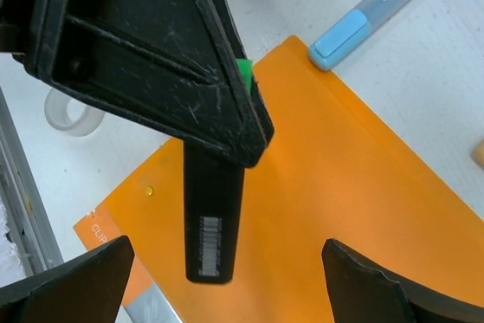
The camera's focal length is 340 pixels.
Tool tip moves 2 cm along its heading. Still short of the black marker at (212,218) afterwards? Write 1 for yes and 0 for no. 0
